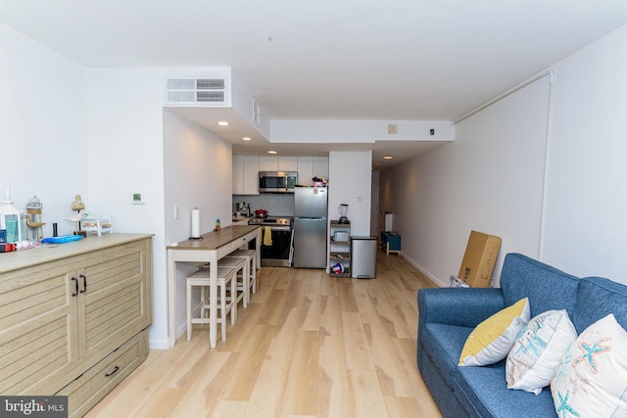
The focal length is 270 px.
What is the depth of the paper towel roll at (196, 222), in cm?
282.4
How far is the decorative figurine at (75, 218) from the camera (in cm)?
218.8
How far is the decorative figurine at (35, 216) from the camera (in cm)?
185.3
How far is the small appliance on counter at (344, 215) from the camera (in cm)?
487.9
